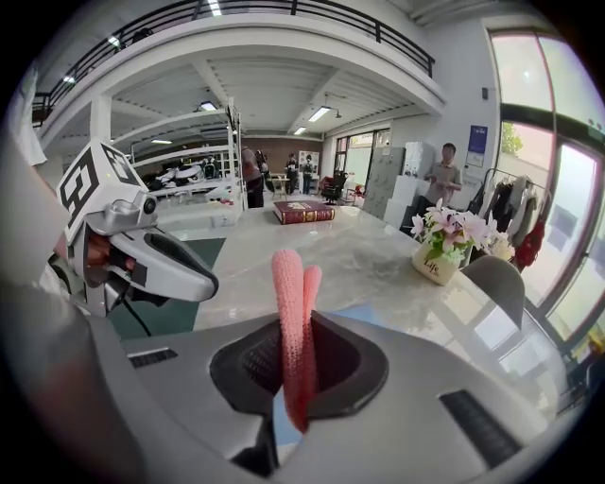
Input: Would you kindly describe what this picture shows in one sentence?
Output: A fisheye view shows a gripper holding a pink fabric item over a shiny pale table, with another gripper device on the left and people standing in a large, bright room behind.
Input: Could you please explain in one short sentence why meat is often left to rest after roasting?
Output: Resting helps the meat keep its juices when it is cut.
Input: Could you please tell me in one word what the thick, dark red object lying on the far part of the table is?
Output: Book
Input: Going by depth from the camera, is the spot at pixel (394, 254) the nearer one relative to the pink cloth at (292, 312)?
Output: No.
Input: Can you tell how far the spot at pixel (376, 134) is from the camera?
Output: About 10.7 feet.
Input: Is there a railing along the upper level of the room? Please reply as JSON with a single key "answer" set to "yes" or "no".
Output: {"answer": "yes"}
